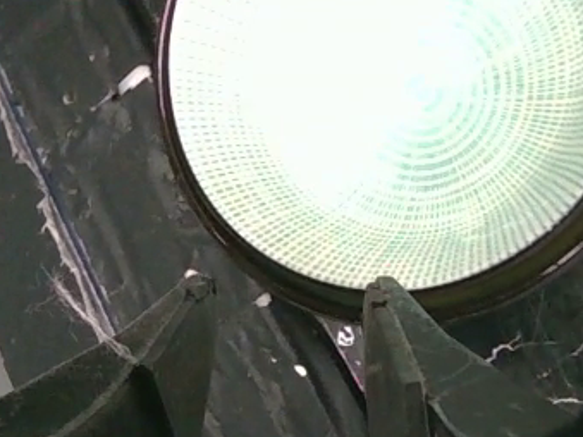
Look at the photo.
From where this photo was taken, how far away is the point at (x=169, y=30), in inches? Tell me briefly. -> That's 7.1 in.
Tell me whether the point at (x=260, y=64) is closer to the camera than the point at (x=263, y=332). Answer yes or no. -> Yes.
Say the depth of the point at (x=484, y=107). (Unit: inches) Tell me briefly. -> Roughly 7.2 in from the viewpoint.
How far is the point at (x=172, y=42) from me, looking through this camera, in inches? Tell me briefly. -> Around 7.2 in.
